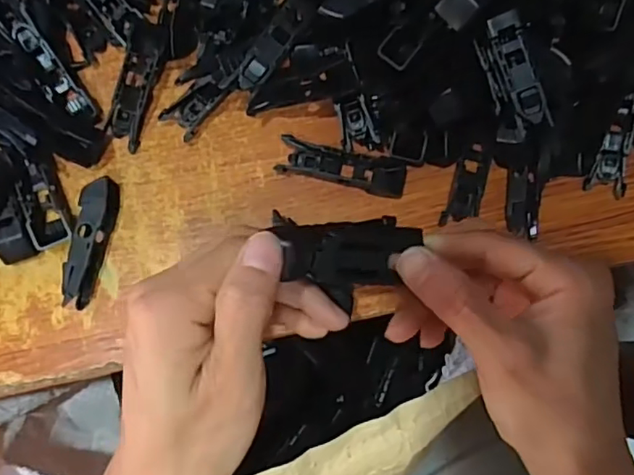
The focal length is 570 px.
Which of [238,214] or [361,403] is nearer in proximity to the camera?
[238,214]

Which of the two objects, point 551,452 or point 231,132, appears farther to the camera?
point 231,132

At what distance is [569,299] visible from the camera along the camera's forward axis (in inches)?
8.22

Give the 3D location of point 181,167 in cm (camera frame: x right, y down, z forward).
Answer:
(-7.4, -3.8, 31.1)

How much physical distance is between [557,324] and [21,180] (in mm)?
263

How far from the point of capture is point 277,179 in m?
0.311

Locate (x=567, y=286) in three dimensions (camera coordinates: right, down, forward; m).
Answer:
(0.093, 0.018, 0.210)

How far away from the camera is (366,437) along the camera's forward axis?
0.280 m

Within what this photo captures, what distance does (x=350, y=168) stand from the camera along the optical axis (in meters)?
0.312

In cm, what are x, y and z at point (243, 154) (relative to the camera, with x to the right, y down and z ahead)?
(-4.1, -4.6, 31.4)

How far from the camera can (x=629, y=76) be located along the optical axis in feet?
0.903

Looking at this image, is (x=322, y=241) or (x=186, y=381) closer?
(x=186, y=381)

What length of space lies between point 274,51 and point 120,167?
0.105 m

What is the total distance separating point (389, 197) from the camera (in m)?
0.310

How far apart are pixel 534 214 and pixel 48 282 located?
261mm

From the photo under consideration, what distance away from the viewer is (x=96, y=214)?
0.939 feet

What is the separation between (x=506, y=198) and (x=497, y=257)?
9.4 cm

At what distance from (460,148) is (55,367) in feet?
0.796

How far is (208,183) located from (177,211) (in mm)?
22

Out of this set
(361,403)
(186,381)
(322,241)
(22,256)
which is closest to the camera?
(186,381)

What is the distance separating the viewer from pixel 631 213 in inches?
12.36

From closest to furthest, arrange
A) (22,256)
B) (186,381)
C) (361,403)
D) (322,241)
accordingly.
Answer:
(186,381) → (322,241) → (22,256) → (361,403)

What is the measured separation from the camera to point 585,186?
0.316m
